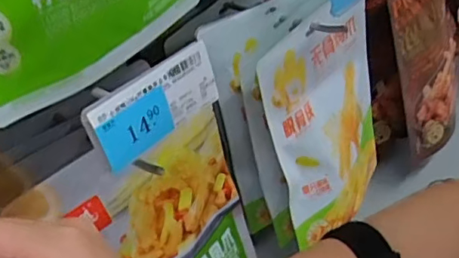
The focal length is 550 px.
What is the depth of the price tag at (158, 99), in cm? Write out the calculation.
Opposite edges: (93, 145), (211, 66)
Actual size: about 7.7 cm
Size in the image = sqrt((211 - 93)^2 + (145 - 66)^2) = 142 px
Distance from the camera = focal length * actual size / size in the image = 550 * 7.7 / 142 = 29.8 cm
